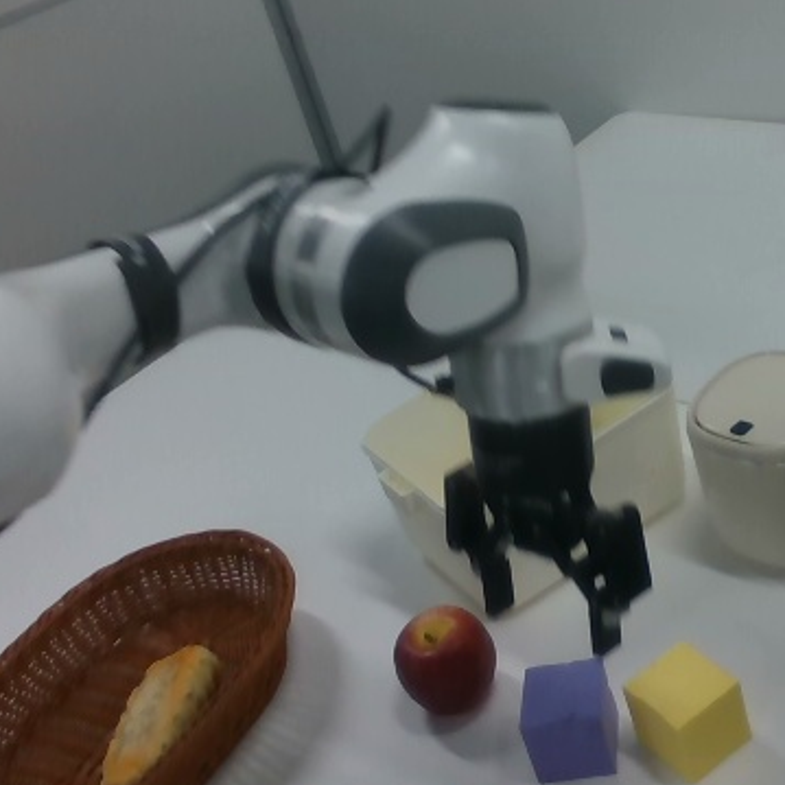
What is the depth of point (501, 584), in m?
0.88
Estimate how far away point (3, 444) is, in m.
0.53
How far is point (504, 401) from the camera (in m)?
0.75
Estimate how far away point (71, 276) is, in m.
0.65
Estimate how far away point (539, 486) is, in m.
0.78
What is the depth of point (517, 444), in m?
0.77
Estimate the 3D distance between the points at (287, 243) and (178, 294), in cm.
7.0
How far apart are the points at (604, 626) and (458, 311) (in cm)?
24.5
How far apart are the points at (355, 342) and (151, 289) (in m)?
0.12
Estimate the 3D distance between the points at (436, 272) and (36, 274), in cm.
18.9
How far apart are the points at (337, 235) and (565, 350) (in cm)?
15.5
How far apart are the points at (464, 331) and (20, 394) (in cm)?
22.8
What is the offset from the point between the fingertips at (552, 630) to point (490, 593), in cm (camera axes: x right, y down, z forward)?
-4.1, -2.2, 1.3
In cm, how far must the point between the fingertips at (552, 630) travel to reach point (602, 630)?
5.4
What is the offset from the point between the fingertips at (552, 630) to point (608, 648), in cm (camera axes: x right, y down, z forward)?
3.6, 0.3, -4.1
